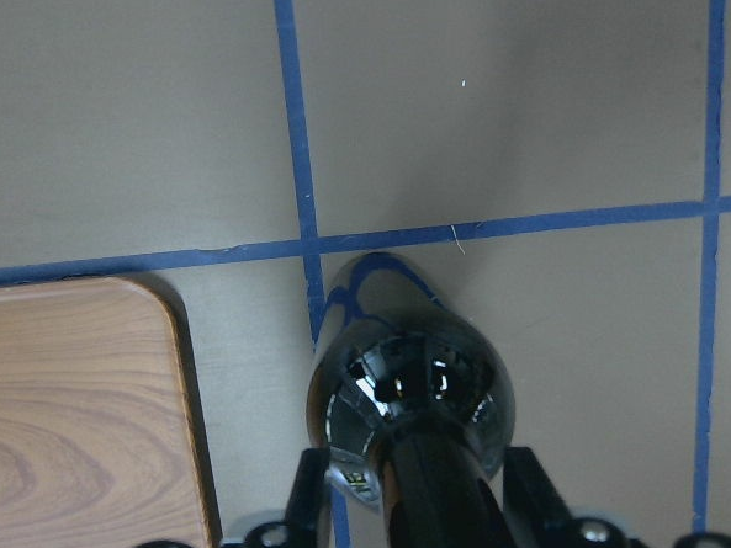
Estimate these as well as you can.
more distant of the surface at (451,530) / the surface at (57,41): the surface at (57,41)
the surface at (602,101) depth: 32.5 centimeters
3D dist the surface at (451,530) to the surface at (57,41): 31.9 centimeters
3D dist the surface at (602,101) to the surface at (477,175): 8.2 centimeters
the surface at (672,107) distance from viewpoint: 32.7 centimeters
the surface at (477,175) camera range: 33.1 centimeters
sensor-to-surface at (541,21) distance: 31.5 centimeters
